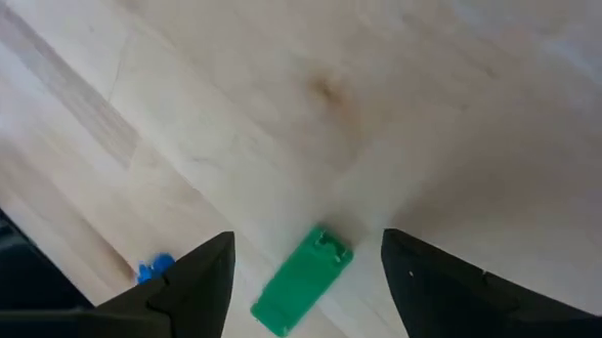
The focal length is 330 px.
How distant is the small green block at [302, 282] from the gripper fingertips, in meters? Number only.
0.017
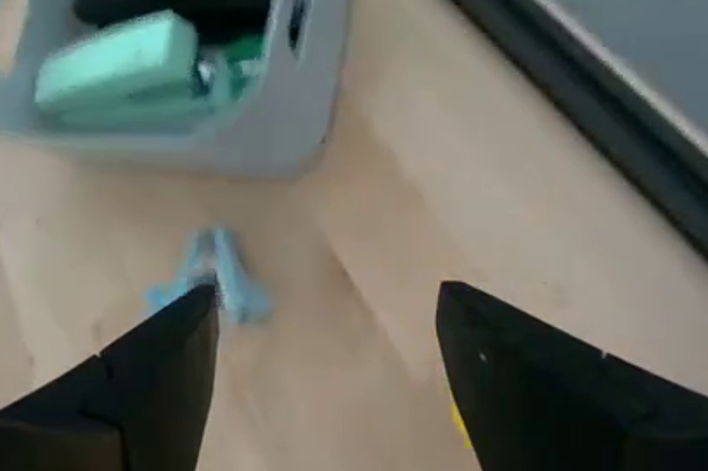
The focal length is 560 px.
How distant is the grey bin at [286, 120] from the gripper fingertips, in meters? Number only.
0.147
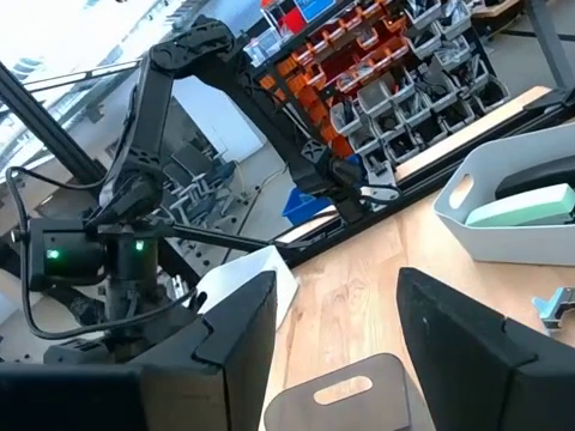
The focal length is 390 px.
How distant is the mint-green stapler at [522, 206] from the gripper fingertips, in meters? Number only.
0.368
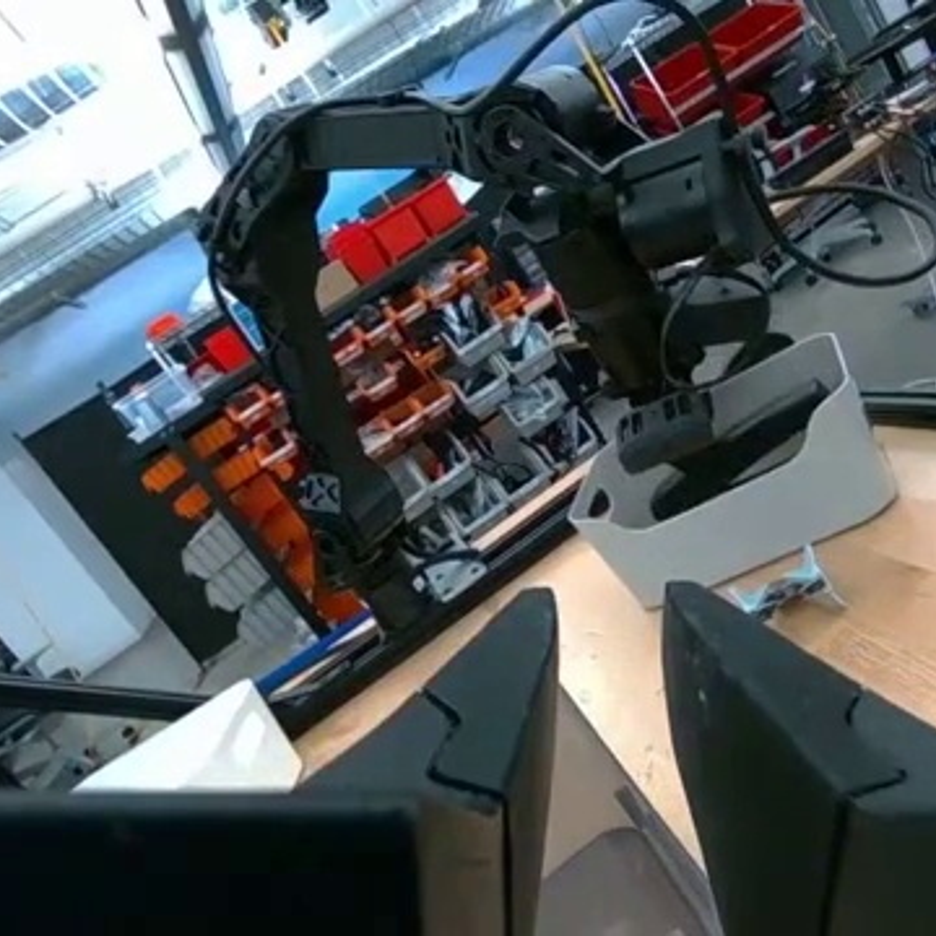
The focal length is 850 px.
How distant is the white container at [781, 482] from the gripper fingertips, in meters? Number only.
0.405
